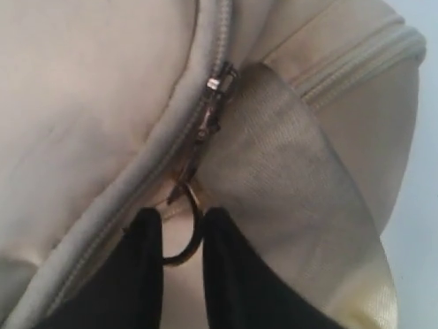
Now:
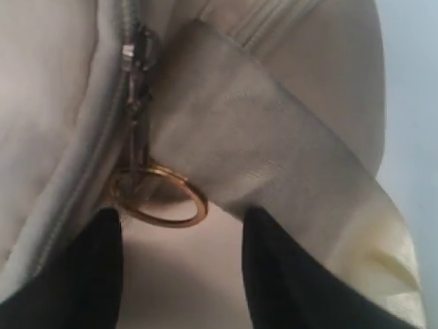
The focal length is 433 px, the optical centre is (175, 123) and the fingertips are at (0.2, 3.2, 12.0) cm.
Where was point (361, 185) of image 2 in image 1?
[369, 246]
